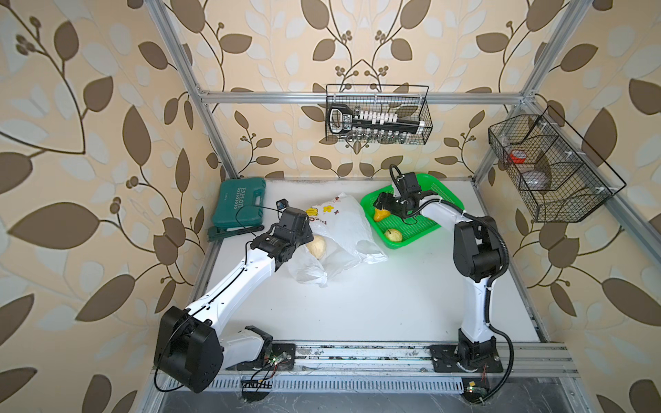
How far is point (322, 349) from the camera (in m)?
0.777
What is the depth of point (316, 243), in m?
0.945
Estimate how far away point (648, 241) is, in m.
0.543
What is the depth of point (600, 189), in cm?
63.9
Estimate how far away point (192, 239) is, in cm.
93.9
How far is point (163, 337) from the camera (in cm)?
41.9
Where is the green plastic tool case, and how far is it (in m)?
(239, 203), 1.082 m
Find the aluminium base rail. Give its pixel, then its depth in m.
(316, 368), 0.744 m
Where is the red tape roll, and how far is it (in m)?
(518, 157), 0.827 m
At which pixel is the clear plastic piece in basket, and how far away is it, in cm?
(535, 178), 81.4 cm
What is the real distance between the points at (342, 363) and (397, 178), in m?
0.604
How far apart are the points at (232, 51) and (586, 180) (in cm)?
112.1
